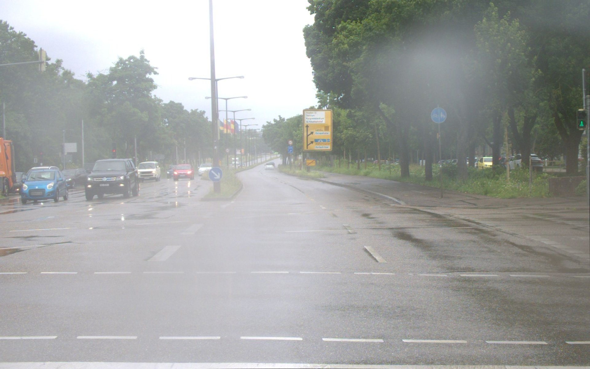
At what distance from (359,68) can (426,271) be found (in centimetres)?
4500

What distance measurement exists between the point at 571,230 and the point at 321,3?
49.0 m

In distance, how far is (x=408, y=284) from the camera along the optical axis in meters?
13.0

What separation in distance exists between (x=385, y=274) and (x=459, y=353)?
5387 mm

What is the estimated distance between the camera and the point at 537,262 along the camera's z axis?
618 inches

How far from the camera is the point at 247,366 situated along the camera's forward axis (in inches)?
313

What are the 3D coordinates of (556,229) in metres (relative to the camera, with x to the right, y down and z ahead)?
(5.46, 1.01, 21.80)

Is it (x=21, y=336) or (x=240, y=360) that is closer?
(x=240, y=360)

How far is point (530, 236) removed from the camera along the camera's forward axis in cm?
2023

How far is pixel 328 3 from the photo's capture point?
67.9 m

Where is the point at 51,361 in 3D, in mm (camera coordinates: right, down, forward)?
(-1822, 1356, 7951)

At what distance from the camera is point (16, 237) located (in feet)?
68.0

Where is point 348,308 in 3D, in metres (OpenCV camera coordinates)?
(0.58, 1.34, 11.08)

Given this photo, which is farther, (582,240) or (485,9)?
(485,9)

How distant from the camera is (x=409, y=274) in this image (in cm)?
1416

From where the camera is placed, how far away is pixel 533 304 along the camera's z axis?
38.5ft

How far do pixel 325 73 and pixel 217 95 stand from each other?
2634 centimetres

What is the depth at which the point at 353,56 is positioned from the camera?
59415mm

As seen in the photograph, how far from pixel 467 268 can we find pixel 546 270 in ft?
3.73

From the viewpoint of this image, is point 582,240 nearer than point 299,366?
No

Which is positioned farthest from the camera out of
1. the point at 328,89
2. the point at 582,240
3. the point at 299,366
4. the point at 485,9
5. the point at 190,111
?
the point at 328,89

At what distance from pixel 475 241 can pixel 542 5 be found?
32005mm

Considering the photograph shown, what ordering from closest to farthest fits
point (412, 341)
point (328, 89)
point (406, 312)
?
point (412, 341)
point (406, 312)
point (328, 89)
